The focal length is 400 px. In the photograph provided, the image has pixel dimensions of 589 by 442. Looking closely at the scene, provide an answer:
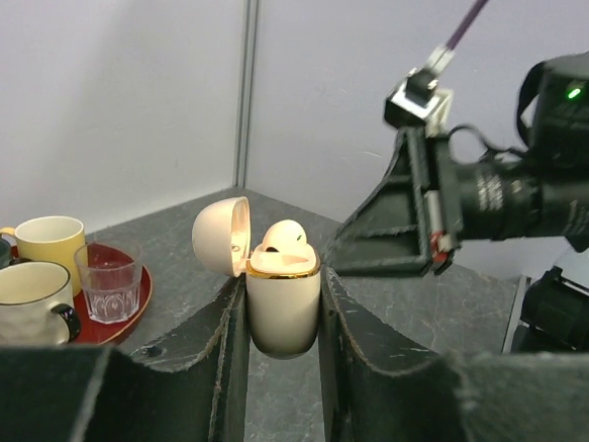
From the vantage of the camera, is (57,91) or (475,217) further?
(57,91)

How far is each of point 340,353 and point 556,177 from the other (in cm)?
25.5

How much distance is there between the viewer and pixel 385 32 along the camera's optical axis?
803mm

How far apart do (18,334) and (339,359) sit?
47.0 centimetres

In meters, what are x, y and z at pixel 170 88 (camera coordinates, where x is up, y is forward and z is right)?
(0.280, 0.835, -0.263)

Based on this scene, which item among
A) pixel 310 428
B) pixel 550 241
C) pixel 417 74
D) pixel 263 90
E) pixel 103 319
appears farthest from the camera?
pixel 263 90

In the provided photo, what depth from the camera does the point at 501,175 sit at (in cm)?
27.1

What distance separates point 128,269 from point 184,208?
1.317 ft

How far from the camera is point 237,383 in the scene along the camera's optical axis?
0.310 feet

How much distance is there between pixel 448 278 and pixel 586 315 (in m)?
0.310

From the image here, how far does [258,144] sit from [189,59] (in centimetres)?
28.0

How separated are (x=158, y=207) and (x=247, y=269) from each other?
844 millimetres

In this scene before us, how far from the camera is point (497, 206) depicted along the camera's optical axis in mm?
266

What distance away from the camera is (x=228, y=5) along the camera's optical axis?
89.6 cm

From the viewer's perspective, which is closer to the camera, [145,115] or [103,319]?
[103,319]

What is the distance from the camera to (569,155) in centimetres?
24.6

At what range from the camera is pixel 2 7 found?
0.554m

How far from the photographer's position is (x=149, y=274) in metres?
0.594

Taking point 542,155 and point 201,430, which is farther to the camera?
point 542,155

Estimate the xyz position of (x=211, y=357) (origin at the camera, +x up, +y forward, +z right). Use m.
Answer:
(-0.025, 0.073, -0.015)

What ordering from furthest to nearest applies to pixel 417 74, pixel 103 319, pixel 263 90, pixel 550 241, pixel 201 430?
pixel 263 90, pixel 550 241, pixel 103 319, pixel 417 74, pixel 201 430

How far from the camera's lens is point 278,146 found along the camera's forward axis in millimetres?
1020

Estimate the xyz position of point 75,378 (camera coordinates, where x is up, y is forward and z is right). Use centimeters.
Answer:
(-1.3, 3.2, -1.8)
